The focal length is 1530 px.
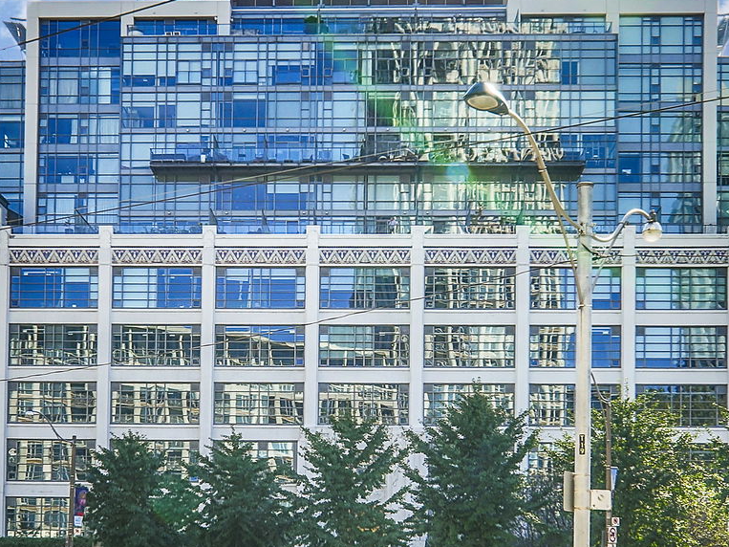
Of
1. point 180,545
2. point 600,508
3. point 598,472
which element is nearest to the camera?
point 600,508

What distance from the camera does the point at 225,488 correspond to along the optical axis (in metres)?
75.0

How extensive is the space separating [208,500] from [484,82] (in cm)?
5749

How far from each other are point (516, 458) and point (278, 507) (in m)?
12.5

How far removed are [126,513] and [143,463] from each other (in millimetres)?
2571

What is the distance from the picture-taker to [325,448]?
7250cm

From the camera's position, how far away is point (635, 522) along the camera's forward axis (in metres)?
64.8

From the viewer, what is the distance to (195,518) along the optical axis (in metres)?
75.3

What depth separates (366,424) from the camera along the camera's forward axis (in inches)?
2984

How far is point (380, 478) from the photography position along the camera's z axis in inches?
2853

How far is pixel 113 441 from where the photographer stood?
79.8 meters

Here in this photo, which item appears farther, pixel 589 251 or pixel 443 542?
pixel 443 542

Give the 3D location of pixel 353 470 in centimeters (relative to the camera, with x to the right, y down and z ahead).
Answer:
(-55, 936, 7331)

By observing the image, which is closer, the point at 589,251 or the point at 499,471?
the point at 589,251

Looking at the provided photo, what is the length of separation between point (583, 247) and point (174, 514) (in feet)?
172

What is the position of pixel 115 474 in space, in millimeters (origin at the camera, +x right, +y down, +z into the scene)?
(-12489, 10062, 76839)

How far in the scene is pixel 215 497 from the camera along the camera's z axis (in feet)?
248

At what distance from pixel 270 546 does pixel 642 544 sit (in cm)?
1862

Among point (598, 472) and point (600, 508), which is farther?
point (598, 472)

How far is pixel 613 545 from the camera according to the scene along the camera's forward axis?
47.5 m

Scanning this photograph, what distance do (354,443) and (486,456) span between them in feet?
25.5

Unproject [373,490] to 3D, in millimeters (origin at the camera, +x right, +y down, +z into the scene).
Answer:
(410, 10417, 74109)

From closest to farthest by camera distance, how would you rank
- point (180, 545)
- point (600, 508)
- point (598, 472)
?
point (600, 508) < point (598, 472) < point (180, 545)
